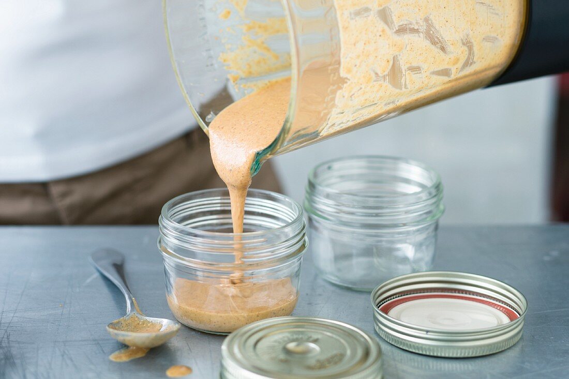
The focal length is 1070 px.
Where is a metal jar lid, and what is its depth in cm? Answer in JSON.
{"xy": [300, 350], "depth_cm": 58.8}
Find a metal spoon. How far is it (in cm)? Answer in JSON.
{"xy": [134, 317], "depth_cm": 65.0}
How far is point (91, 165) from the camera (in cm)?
82.6
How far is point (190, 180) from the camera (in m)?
0.89
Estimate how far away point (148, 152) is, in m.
0.85
